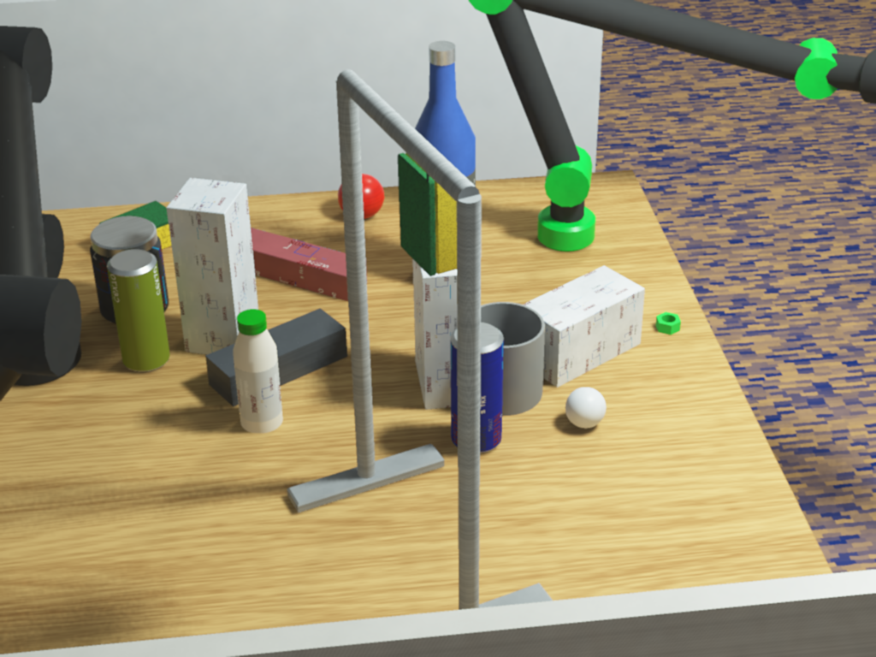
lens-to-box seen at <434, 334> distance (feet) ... 5.0
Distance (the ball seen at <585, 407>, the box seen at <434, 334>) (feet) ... 0.6
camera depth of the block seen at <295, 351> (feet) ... 5.3
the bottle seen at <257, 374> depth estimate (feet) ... 4.9
